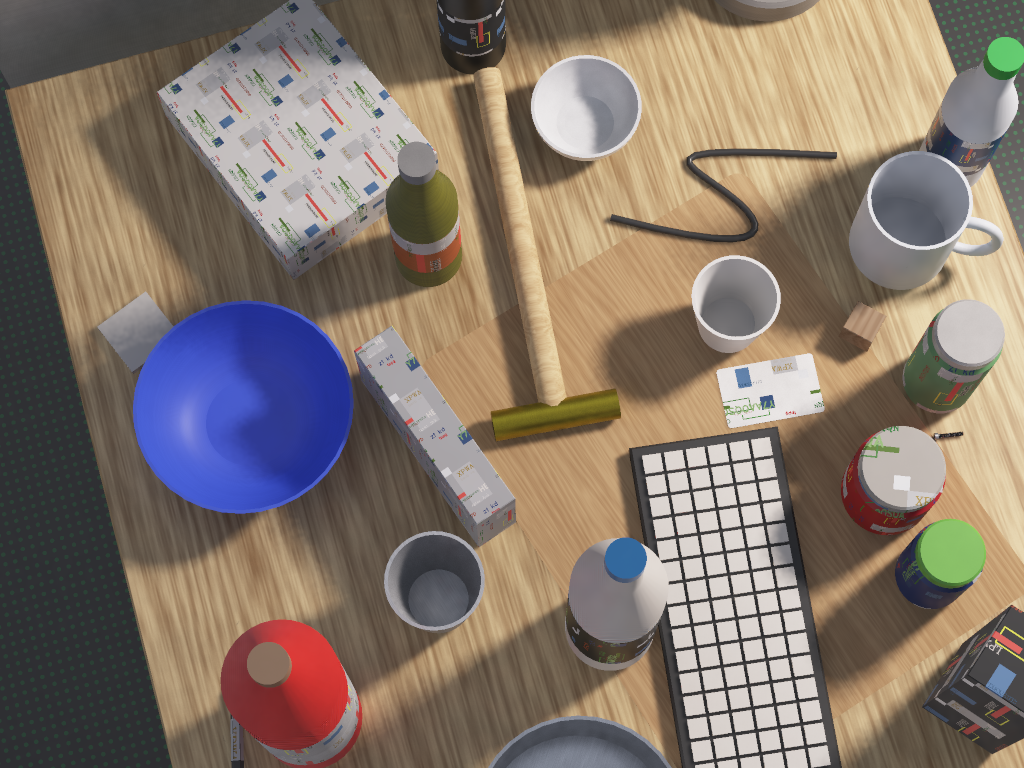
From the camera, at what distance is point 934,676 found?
1.825 m

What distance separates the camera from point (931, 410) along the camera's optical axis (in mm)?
1876

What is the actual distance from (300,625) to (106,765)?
1.012 metres

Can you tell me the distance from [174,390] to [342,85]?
0.306m

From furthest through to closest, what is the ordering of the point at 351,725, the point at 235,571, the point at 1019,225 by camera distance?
1. the point at 1019,225
2. the point at 235,571
3. the point at 351,725

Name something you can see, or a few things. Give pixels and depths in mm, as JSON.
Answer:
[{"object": "card", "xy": [770, 390], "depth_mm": 1892}, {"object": "tile", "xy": [136, 330], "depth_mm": 1904}]

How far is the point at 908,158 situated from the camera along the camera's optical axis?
6.051ft

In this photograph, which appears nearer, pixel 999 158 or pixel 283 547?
pixel 283 547

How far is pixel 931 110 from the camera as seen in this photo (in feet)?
6.441

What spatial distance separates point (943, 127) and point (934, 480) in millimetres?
306

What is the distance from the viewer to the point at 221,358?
1.889 m

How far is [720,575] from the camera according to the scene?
1.835 metres

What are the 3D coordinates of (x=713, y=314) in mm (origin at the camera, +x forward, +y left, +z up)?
(1908, -177, 61)

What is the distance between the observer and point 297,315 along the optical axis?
185.2cm

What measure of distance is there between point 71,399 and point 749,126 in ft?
3.433

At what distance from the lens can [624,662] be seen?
1791mm

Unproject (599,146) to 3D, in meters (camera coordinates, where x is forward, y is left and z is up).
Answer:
(1.950, -0.079, 0.214)
